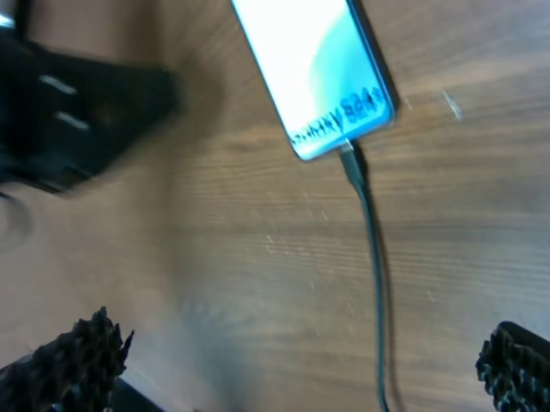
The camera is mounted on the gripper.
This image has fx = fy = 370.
Operator: What is the lateral distance, with direction, from the gripper tips to the phone seen at (320,64)?
Robot: right by 0.3 cm
Operator: How much reach is still needed along the approach axis to get level with the phone seen at (320,64)?
Robot: around 13.8 cm
